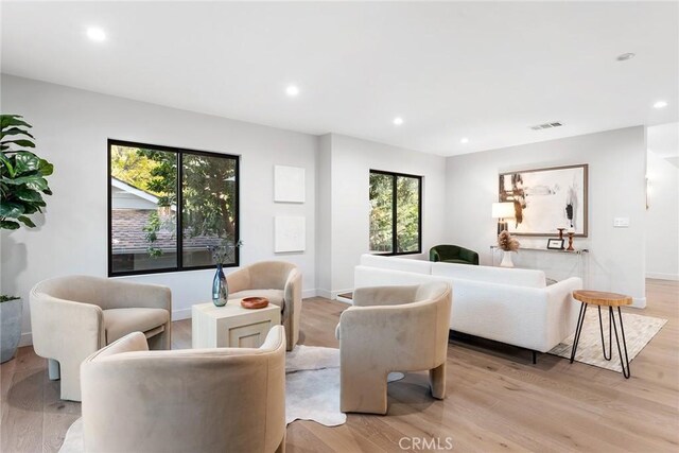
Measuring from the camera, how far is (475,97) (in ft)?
12.8

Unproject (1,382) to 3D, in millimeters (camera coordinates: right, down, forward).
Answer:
(-2519, 1162, 2617)

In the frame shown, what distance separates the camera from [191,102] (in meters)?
4.09

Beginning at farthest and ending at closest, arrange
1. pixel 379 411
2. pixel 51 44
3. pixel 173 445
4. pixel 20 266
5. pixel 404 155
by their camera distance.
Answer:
1. pixel 404 155
2. pixel 20 266
3. pixel 51 44
4. pixel 379 411
5. pixel 173 445

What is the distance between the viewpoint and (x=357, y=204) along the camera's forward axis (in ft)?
19.0

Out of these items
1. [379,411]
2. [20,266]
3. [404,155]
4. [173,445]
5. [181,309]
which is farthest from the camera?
[404,155]

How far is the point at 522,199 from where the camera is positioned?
6.18 m

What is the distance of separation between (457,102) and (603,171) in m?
2.94

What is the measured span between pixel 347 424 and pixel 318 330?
1.79 meters

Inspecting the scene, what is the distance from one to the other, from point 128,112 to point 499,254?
621cm

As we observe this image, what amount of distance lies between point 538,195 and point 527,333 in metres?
3.81

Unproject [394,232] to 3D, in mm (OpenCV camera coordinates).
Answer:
(1026, 120, 6594)

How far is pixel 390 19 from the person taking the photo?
241 cm

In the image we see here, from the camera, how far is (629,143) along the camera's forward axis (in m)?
5.05

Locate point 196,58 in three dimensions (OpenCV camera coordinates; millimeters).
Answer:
(-1216, -1428, 2992)

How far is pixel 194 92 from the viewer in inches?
149

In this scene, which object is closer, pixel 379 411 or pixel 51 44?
pixel 379 411

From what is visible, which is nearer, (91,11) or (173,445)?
(173,445)

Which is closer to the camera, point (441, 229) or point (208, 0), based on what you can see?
point (208, 0)

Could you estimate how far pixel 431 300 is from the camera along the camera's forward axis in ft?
7.39

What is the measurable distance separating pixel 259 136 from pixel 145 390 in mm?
4302

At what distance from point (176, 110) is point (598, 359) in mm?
5158

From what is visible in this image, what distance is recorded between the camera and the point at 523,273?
3.00m
